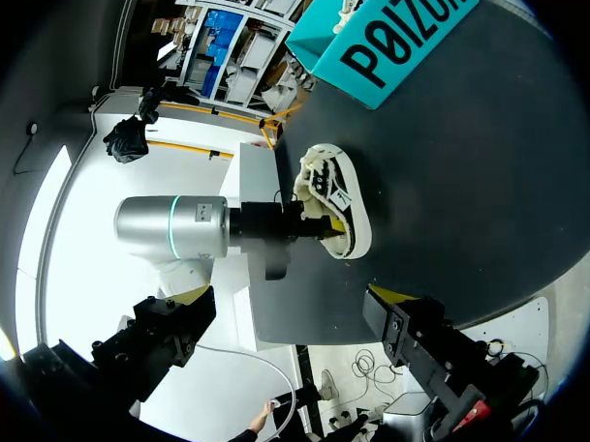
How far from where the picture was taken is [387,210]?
1.030 feet

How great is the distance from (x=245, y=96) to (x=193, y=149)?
1.094m

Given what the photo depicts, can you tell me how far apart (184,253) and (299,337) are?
38.5 cm

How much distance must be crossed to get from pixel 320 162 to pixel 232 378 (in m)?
1.760

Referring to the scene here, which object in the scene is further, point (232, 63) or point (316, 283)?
point (232, 63)

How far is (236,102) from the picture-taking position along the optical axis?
2.157 metres

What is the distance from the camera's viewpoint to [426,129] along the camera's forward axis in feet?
0.807

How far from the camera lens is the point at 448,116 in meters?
0.209

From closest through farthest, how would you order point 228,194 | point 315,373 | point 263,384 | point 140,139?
point 228,194 < point 140,139 < point 263,384 < point 315,373

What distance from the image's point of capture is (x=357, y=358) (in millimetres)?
1145

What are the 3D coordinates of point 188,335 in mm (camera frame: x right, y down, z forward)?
(-47, 52, 72)

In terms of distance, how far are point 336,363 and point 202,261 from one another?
1.510 m

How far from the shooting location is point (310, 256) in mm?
488

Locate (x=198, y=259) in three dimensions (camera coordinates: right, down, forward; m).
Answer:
(-0.161, 0.065, 0.312)

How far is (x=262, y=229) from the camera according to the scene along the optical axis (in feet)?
0.943

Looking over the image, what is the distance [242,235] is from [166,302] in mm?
211

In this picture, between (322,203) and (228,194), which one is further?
(228,194)

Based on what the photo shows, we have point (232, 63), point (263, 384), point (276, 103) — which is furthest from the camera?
point (276, 103)

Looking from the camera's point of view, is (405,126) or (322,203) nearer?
(405,126)

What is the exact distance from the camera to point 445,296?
0.205 meters

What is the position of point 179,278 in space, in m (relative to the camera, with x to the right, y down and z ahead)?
(-0.189, 0.095, 0.289)

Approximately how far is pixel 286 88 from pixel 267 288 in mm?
2324

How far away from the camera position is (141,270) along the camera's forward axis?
130.1 centimetres
